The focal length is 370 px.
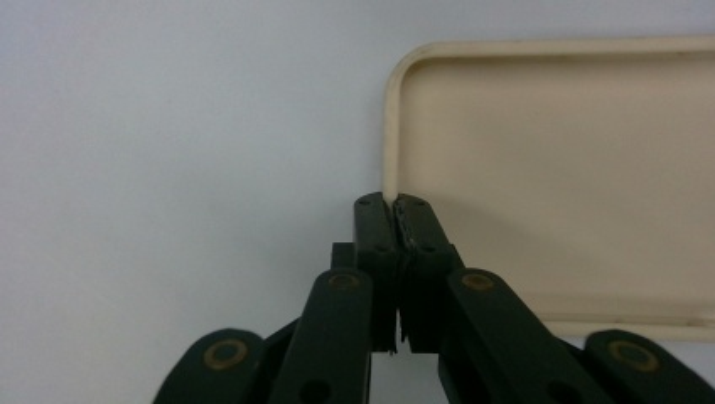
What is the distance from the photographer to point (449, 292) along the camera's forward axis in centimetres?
6.7

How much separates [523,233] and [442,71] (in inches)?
2.11

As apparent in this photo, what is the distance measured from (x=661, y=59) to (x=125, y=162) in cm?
16.3

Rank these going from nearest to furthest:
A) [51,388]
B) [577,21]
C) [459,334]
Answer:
[459,334], [577,21], [51,388]

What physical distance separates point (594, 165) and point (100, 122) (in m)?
0.153

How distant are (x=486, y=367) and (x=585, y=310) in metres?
0.071

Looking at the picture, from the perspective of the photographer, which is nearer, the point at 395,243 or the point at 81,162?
the point at 395,243

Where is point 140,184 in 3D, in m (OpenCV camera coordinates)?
(-0.070, -0.005, 0.117)

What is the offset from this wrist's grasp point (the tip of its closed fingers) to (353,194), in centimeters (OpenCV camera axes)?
(-1.0, -0.9, 0.0)

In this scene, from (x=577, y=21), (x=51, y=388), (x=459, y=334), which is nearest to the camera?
(x=459, y=334)

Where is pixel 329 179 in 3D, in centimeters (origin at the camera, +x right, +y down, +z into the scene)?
(-0.8, -0.7, 11.3)

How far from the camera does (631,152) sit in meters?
0.105

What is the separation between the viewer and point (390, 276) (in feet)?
0.237

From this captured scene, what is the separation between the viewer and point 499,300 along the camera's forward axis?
6.3 cm

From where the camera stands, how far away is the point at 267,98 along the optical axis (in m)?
0.112

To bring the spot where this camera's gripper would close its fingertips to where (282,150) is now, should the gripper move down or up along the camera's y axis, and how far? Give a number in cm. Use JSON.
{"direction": "up", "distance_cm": 2.2}

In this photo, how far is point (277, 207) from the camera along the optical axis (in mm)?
115

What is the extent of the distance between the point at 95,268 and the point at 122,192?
2.7 cm

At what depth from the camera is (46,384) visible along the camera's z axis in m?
0.125

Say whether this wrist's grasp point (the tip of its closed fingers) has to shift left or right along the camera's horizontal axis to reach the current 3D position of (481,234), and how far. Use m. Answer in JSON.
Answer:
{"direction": "right", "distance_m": 0.029}

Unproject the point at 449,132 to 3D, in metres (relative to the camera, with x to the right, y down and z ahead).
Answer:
(0.027, -0.021, 0.109)

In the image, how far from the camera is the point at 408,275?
2.91 inches

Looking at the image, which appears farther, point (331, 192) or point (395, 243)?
point (331, 192)

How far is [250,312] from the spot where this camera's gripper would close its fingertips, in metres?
0.052

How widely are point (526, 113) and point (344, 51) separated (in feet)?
0.186

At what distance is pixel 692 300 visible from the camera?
0.107 m
